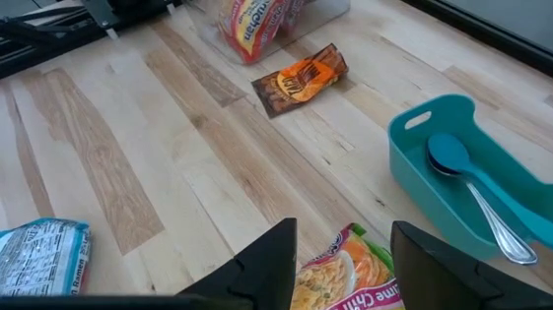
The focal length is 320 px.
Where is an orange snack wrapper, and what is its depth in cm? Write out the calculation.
Location: (292, 85)
Endpoints: (262, 101), (344, 61)
Apparent span = sqrt((344 - 262)^2 + (101 - 61)^2) = 91 px
Physical span ≈ 12.0 cm
Depth = focal length * physical span / apparent span = 320 * 12.0 / 91 = 42.2 cm
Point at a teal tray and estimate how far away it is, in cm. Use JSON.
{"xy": [471, 241], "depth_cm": 25.6}
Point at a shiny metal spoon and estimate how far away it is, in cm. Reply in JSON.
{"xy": [519, 254], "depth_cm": 22.5}
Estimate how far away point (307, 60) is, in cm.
44.2
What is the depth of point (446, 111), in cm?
33.6
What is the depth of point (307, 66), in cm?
43.4
